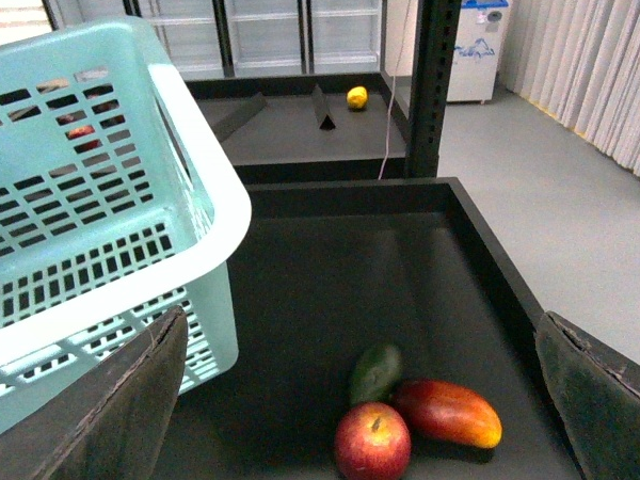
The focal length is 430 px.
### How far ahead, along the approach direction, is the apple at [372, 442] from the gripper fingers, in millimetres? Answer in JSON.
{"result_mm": 180}

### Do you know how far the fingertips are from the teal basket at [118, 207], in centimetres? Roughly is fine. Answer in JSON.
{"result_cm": 39}

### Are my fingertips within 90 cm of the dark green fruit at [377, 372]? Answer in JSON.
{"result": true}

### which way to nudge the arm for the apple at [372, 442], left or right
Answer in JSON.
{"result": "right"}

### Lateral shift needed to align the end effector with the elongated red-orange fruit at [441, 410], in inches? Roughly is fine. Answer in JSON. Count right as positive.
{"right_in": 5}

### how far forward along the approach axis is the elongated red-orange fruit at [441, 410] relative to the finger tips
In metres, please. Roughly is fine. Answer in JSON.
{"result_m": 0.22}

